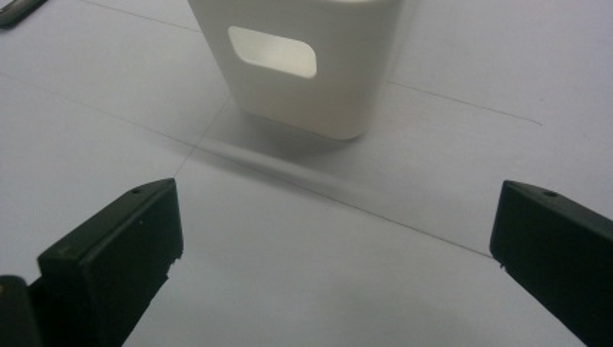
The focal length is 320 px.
For this image, determine the depth of the spot at pixel x=391, y=320.
Answer: 14.4 centimeters
Work out how far the spot at pixel x=28, y=132 is from the camera's viewpoint.
Answer: 20.9 centimeters
What's the z-distance of the spot at pixel x=512, y=227 from the camera?
Answer: 8.3 centimeters
How far away from the viewer does the spot at pixel x=39, y=64 sit?
Answer: 23.9 centimeters
distance camera the spot at pixel x=155, y=276
Answer: 7.7 centimeters
Estimate how far from the lens the spot at pixel x=389, y=70 is.
Answer: 21.5 centimeters
Compute the depth of the spot at pixel x=570, y=271 in camera coordinates.
Answer: 6.7 centimeters
What distance is there between the spot at pixel x=39, y=64 and the spot at pixel x=391, y=320?
Answer: 30.2 centimeters
